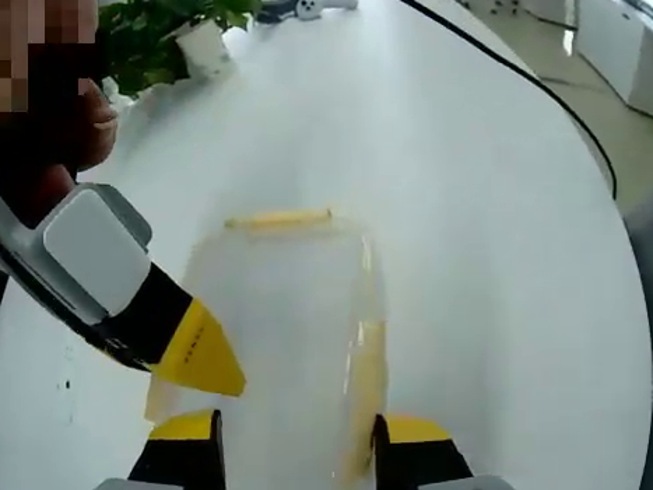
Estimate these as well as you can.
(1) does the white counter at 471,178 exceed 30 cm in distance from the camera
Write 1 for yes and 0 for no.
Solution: 0
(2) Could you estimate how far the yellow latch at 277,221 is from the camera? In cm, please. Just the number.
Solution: 25.1
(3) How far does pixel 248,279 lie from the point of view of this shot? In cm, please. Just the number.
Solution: 23.1
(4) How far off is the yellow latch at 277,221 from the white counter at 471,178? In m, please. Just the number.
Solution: 0.170
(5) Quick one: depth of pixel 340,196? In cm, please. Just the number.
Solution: 24.7
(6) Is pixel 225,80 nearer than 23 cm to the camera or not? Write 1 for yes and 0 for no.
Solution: 0
